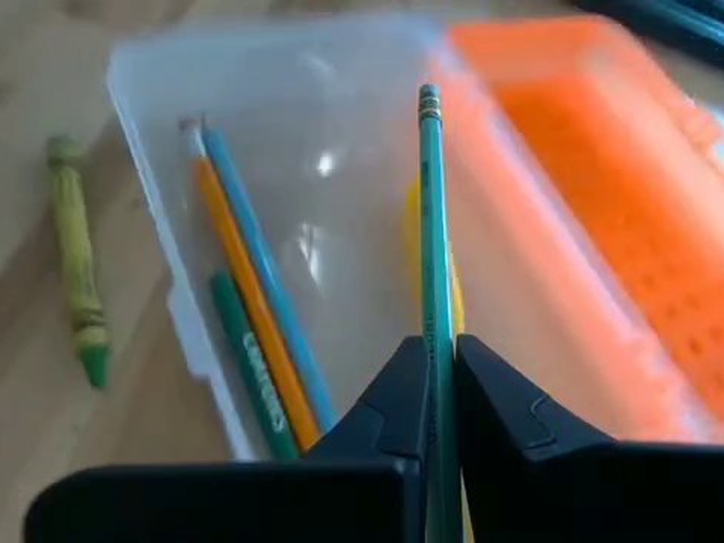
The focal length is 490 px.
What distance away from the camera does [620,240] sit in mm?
224

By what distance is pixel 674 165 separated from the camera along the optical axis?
0.25m

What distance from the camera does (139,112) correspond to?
19.7 cm

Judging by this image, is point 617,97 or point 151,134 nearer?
point 151,134

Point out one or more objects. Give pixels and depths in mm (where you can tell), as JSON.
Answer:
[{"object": "green pencil", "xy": [429, 227]}, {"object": "supply box", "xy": [320, 196], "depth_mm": 202}, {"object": "green crayon", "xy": [76, 258], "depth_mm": 164}]

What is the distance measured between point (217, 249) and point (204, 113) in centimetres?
6.5

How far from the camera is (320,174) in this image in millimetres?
208

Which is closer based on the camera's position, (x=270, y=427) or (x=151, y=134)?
(x=270, y=427)

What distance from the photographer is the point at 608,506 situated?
0.04 meters

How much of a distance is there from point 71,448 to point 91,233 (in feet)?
0.24

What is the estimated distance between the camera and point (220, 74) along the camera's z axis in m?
0.22

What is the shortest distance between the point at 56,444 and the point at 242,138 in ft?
0.42

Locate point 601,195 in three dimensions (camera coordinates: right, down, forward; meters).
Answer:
(0.119, -0.038, 0.235)

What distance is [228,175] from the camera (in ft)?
0.61

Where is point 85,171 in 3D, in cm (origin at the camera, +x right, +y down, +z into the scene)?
(-10.2, -3.7, 18.5)

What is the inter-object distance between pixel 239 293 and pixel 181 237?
0.03 meters

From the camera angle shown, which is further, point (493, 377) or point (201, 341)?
point (201, 341)

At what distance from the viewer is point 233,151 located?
202 mm
